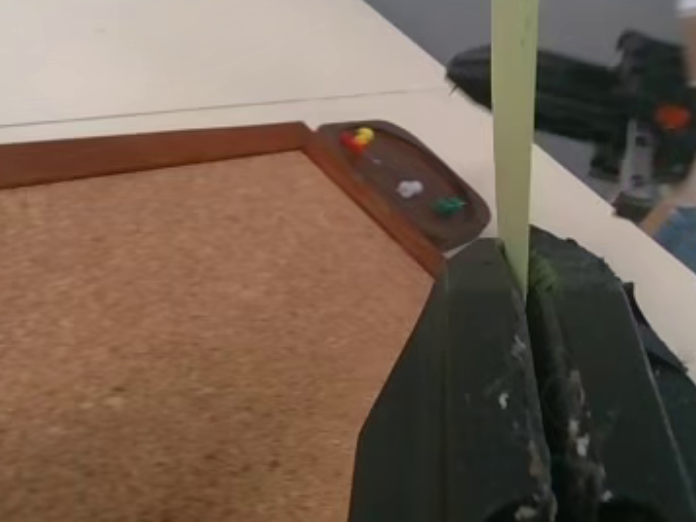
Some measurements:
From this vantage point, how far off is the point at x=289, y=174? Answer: 339 mm
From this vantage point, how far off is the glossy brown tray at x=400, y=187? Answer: 377 mm
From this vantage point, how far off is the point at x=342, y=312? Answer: 281 mm
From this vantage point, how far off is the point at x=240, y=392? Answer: 230 mm
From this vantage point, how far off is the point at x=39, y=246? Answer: 235 mm
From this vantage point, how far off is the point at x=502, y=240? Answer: 90 mm
